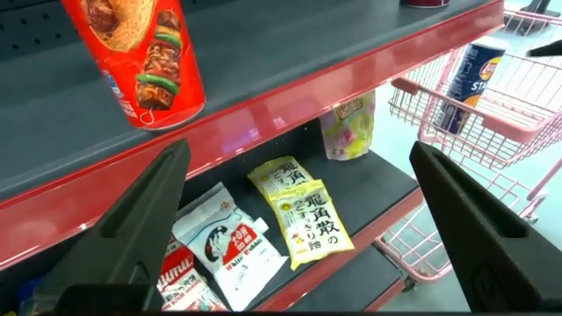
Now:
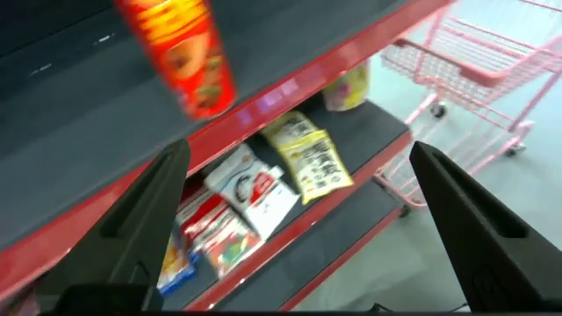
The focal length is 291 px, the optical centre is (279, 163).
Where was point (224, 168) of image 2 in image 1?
[196, 215]
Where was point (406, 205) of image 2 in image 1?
[410, 277]
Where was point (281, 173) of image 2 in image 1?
[265, 228]
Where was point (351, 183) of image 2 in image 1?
[352, 246]
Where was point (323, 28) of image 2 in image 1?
[334, 39]
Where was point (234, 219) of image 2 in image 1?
[200, 284]
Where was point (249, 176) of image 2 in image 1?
[227, 228]
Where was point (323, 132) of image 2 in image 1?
[320, 182]
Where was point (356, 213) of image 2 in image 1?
[352, 283]
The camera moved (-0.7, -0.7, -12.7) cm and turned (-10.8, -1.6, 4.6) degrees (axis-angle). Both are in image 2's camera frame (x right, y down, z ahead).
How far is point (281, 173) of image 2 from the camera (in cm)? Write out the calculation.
Same point in image 1: (265, 228)
Lens distortion: small
Without the rotation = (265, 228) rotated by (10.8, 1.6, -4.6) degrees = (276, 173)
Disparity in x = 276 - 281 = -5 px, too small to triangulate
Estimated depth ≈ 76.5 cm
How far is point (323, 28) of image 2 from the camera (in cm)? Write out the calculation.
Same point in image 1: (334, 39)
Lens distortion: small
Without the rotation = (334, 39) rotated by (10.8, 1.6, -4.6) degrees = (335, -38)
Disparity in y = -38 - 28 = -66 px
Pixels from centre = -38 - 163 = -201 px
Depth = (focal length * move down - pixels from centre * move ahead) / disparity = (291 * (-0.7) - (-201) * (-12.7)) / (-66) = (-203.7 - 2552.7) / (-66) = -2756.4 / (-66) = 41.8 cm
